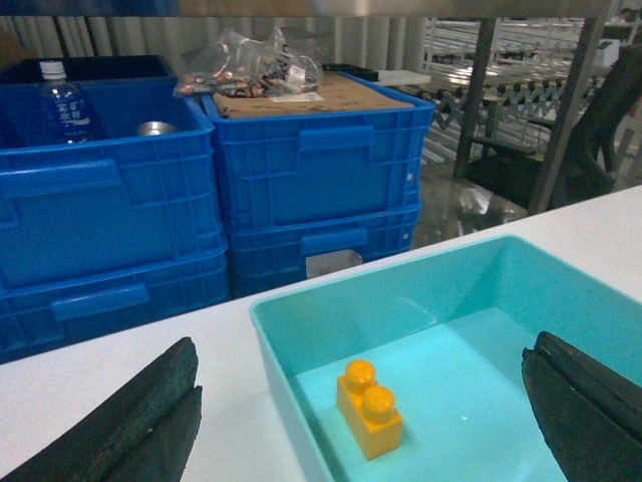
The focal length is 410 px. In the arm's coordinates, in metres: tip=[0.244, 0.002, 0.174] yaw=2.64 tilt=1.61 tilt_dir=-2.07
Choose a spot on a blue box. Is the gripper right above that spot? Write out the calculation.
Blue box: at (444, 321)
Going straight down, the gripper lands: below the picture
Gap right in the picture ≈ 0.128 m
Gap up in the picture ≈ 0.302 m
Picture right, in the arm's axes = (cos(yaw), sin(yaw)) = (cos(2.64), sin(2.64)) = (-0.877, 0.481)
Picture up, in the arm's axes = (-sin(yaw), cos(yaw)) = (-0.481, -0.877)
Move = gap right × picture right + gap up × picture up = 0.128 × (-0.877, 0.481) + 0.302 × (-0.481, -0.877) = (-0.258, -0.203) m
Goal = tip + move = (0.244, 0.002) + (-0.258, -0.203) = (-0.014, -0.201) m
Distance to move = √((-0.258)² + (-0.203)²) = 0.328 m
Lined up (within 0.02 m)? 0.328 ≥ 0.02, so no
